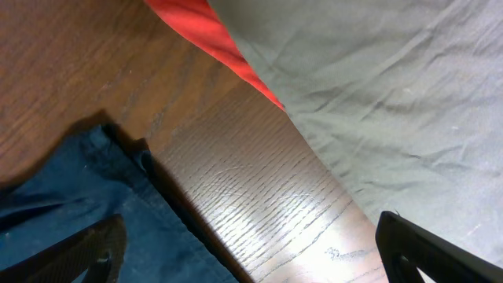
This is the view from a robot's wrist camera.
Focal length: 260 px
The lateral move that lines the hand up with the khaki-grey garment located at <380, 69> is 99 millimeters to the right.
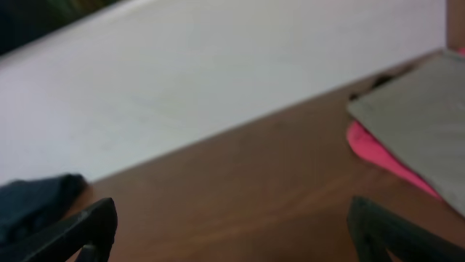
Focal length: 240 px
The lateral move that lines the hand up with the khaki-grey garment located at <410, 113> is 280 millimeters to the right.
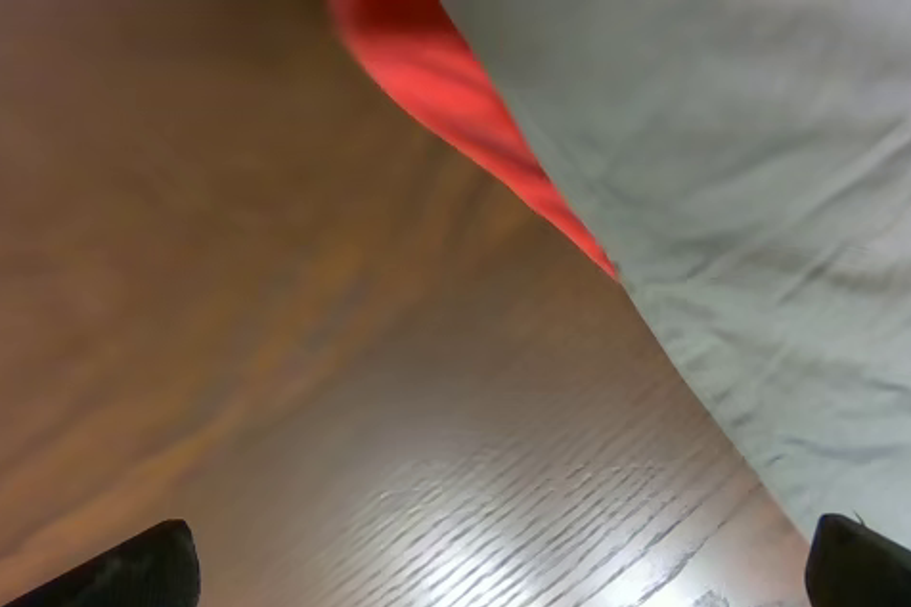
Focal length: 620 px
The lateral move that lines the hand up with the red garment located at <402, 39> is 35 millimeters to the left.
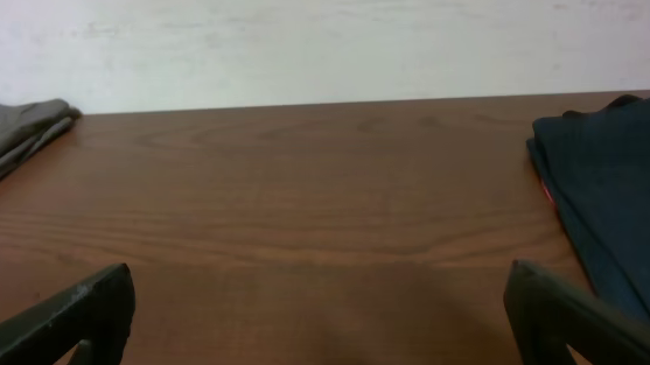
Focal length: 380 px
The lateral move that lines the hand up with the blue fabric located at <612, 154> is 300 millimeters to the right.
